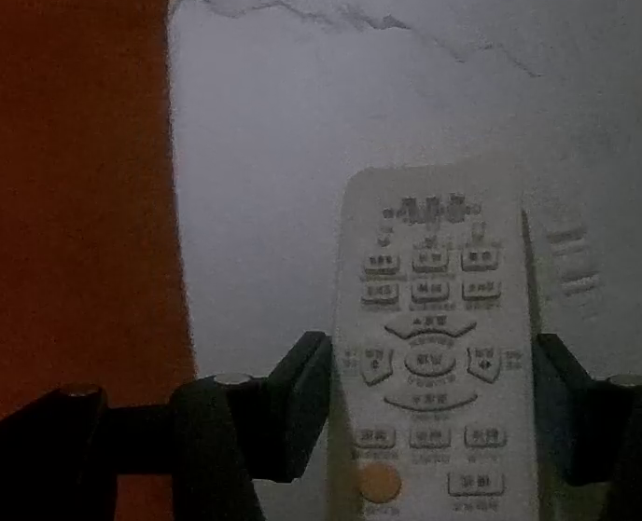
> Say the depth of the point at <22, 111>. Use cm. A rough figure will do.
Estimated at 29 centimeters.
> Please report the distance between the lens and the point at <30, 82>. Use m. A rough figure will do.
Around 0.29 meters.
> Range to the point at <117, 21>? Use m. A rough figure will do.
Estimated at 0.28 meters.
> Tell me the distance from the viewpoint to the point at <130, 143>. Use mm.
Around 271 millimeters.
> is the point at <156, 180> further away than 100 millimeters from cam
yes
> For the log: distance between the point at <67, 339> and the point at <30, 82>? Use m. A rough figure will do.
Estimated: 0.12 meters.
